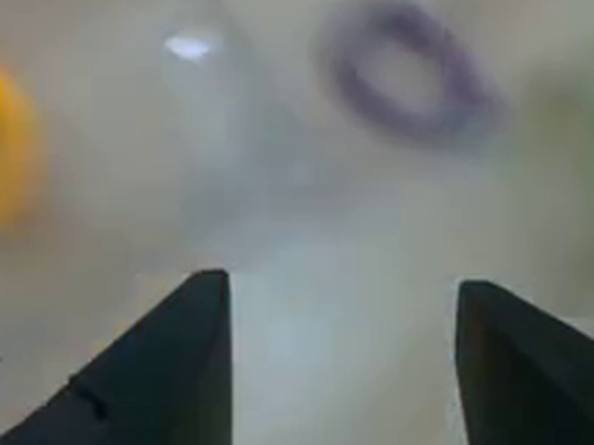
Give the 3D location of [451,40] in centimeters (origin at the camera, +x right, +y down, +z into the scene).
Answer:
(5.2, -6.2, 30.3)

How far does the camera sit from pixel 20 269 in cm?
26.5

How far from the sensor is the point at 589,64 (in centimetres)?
31.7

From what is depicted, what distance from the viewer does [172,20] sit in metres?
0.278

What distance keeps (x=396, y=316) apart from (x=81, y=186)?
109 millimetres

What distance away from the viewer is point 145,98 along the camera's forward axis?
275 millimetres

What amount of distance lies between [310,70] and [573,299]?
121 millimetres

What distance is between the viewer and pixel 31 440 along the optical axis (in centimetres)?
6.7

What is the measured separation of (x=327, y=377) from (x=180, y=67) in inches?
4.27

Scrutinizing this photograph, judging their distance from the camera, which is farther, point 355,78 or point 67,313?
point 355,78

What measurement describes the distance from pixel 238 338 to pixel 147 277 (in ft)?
0.112

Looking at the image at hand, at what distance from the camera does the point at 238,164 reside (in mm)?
283

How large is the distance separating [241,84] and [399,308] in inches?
3.50

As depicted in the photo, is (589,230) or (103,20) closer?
(103,20)

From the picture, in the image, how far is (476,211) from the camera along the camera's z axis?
11.98 inches

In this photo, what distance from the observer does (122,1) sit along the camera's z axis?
0.899ft

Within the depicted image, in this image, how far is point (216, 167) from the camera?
281mm

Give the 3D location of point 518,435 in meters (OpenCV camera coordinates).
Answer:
(0.021, 0.020, 0.089)

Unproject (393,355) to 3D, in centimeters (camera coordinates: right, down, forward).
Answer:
(3.1, 4.3, 29.5)

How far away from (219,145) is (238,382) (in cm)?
7.4
